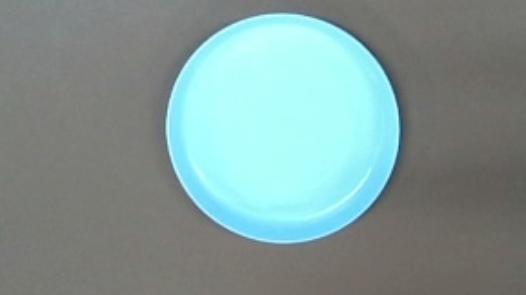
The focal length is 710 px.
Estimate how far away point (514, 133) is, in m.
0.579
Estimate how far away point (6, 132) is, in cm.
58.3
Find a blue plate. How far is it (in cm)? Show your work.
Location: (284, 111)
Edges: (166, 129), (399, 129)
Apparent span = 399 − 166 = 233 px
Actual span ≈ 18.6 cm
Distance = focal length × actual span / apparent span = 710 × 18.6 / 233 = 56.7 cm
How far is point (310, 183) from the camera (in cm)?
58.6
